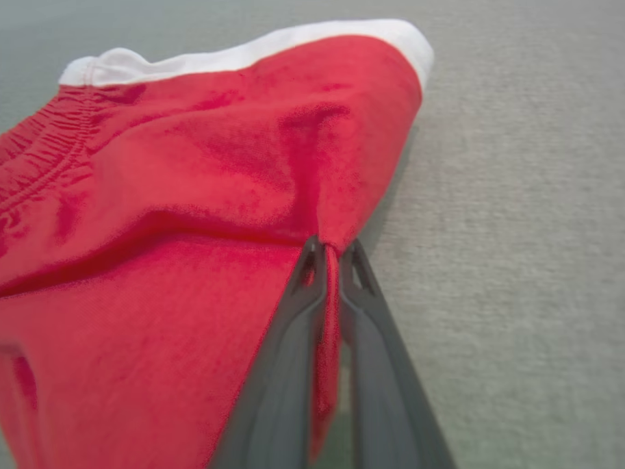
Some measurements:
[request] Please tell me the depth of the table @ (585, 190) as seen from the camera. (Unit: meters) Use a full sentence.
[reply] The table @ (585, 190) appears at a camera distance of 0.121 meters.
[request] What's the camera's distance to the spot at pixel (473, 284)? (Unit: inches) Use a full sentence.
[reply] The depth of the spot at pixel (473, 284) is 4.3 inches.
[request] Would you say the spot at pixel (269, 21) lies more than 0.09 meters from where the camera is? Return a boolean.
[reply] true
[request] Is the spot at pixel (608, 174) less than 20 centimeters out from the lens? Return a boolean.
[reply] true
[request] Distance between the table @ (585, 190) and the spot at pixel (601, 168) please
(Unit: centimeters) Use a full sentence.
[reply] The distance of the table @ (585, 190) from the spot at pixel (601, 168) is about 1.5 centimeters.
